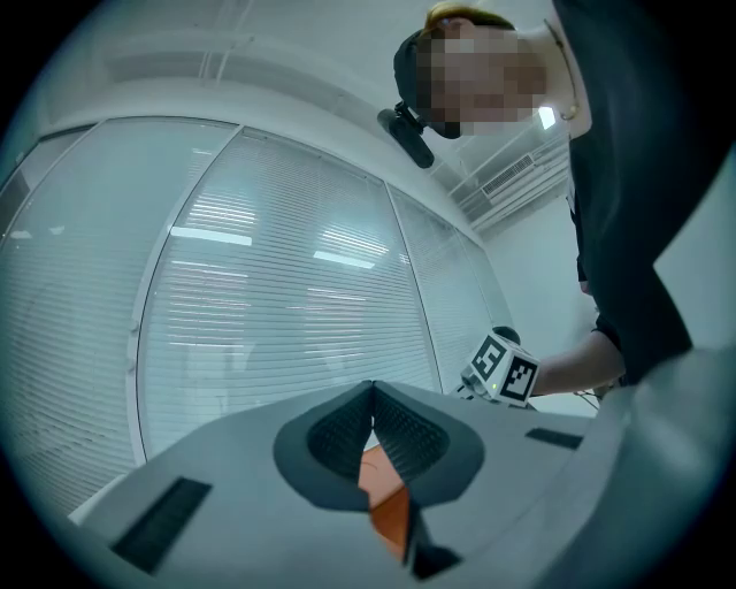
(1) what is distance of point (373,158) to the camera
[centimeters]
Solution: 131.0
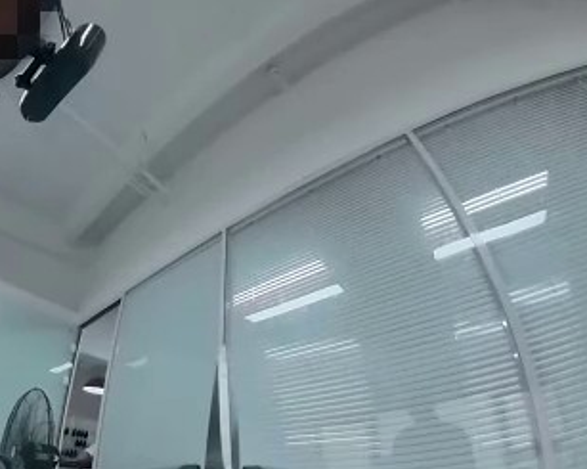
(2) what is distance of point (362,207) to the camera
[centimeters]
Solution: 126.2
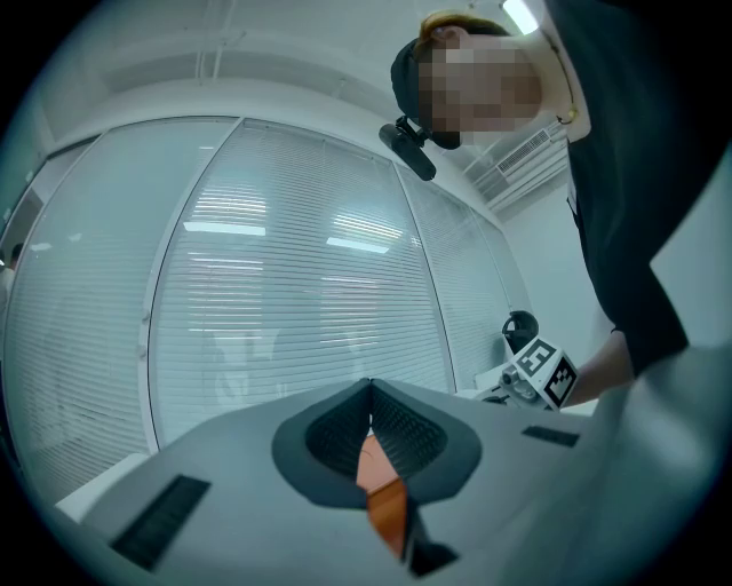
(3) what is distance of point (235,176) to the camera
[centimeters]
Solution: 52.7
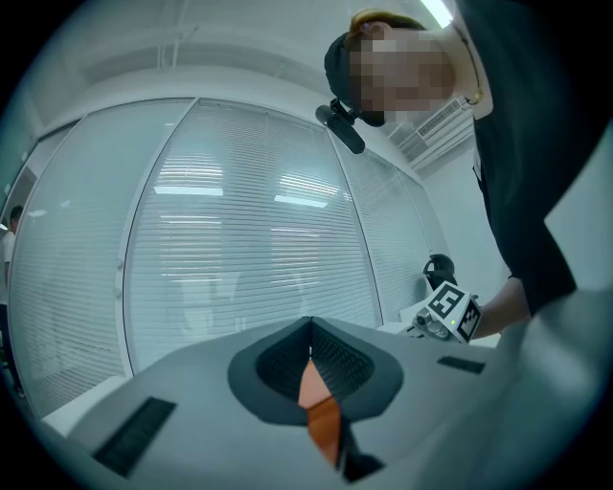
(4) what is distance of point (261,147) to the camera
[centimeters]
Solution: 71.0
